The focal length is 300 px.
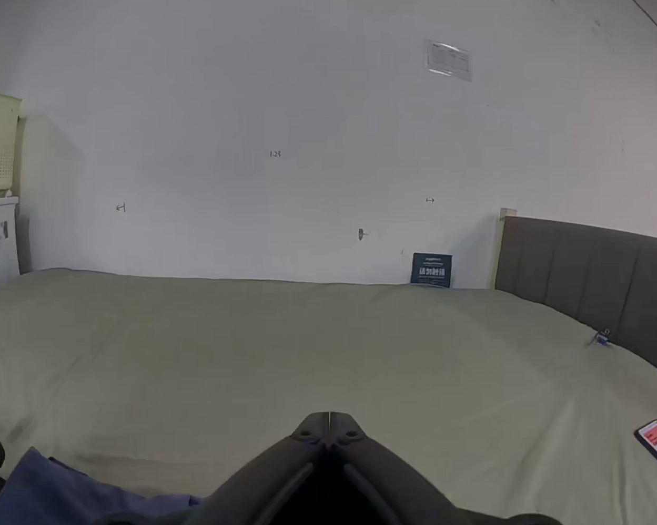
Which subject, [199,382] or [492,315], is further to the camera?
[492,315]

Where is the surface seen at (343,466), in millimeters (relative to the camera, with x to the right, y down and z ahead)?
(4, 58, 72)

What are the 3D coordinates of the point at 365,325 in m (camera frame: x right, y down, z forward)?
(0.087, 0.145, 0.680)

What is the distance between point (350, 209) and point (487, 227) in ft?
1.969

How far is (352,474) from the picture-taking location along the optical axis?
6.6cm

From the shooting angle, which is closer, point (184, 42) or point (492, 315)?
point (492, 315)

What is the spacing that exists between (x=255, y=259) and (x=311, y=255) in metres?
0.209

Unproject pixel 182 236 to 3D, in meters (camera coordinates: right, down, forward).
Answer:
(-0.555, -0.107, 1.056)

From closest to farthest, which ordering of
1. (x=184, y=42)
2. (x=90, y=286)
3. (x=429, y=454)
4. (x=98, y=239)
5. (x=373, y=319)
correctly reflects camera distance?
(x=429, y=454)
(x=373, y=319)
(x=90, y=286)
(x=184, y=42)
(x=98, y=239)

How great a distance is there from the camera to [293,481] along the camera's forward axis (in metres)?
0.063

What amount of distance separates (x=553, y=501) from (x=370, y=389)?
299 millimetres

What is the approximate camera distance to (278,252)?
3.610ft

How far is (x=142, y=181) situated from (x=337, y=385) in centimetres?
106.9

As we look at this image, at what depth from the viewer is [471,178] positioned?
43.94 inches

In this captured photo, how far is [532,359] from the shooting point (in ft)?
1.592

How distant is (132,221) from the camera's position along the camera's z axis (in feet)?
3.364

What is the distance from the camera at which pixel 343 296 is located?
0.909 m

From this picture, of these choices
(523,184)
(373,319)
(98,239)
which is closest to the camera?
(373,319)

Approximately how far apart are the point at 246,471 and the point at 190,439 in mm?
299

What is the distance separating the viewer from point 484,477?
0.788ft

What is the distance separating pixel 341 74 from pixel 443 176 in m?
0.561

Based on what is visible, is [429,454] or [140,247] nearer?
[429,454]

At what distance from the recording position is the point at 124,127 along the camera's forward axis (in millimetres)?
953
